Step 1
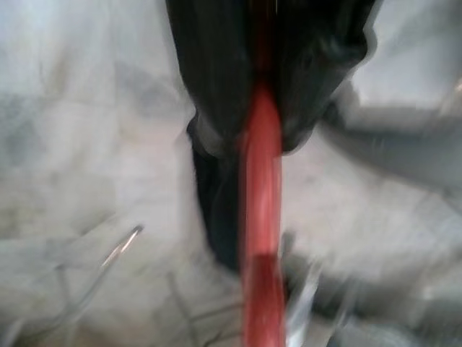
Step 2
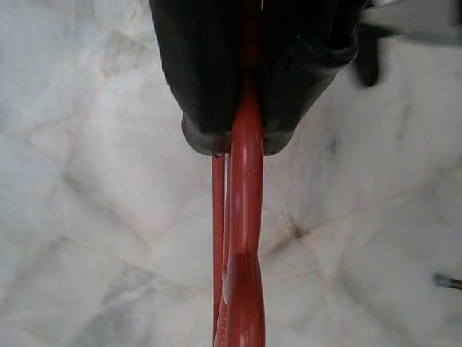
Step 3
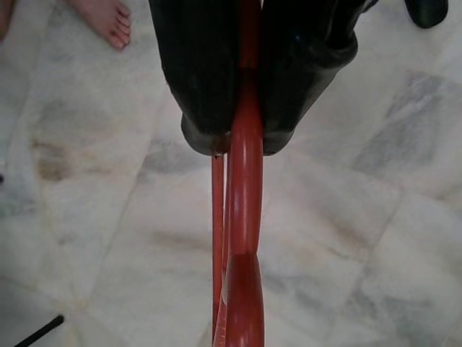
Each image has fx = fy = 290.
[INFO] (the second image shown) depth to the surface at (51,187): 24 in
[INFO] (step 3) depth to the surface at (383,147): 25 in
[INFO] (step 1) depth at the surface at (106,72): 32 in
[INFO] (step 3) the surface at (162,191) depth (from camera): 27 in
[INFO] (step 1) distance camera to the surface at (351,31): 3 in
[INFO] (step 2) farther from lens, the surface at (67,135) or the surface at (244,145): the surface at (67,135)
